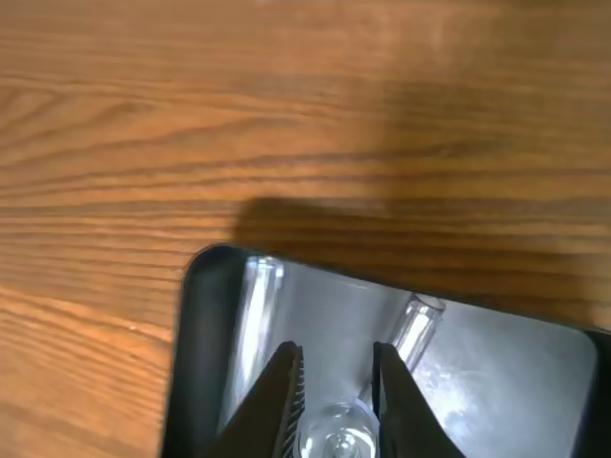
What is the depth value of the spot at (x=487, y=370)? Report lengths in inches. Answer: 7.3 inches.
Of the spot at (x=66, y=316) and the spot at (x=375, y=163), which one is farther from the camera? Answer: The spot at (x=66, y=316).
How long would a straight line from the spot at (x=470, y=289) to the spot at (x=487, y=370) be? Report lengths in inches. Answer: 1.4 inches.
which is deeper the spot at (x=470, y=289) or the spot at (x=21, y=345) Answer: The spot at (x=21, y=345).
